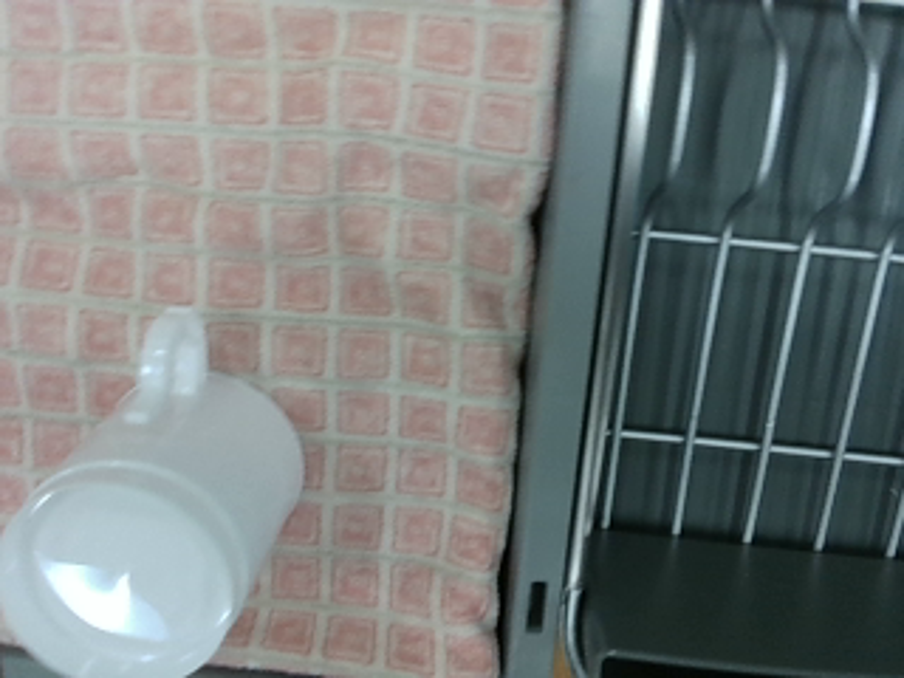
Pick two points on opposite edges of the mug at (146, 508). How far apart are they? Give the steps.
Actual span: about 6.1 cm
Endpoints: (72, 455), (251, 583)
Span in the image = sqrt((251 - 72)^2 + (583 - 455)^2) = 220 px
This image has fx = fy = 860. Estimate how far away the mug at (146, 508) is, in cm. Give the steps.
Distance = focal length * actual span / span in the image = 860 * 6.1 / 220 = 23.8 cm
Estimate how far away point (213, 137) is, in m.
0.28
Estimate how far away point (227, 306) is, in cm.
29.5
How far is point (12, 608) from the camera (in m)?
0.24
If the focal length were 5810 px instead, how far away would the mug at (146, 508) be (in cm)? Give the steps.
Distance = focal length * actual span / span in the image = 5810 * 6.1 / 220 = 161.1 cm
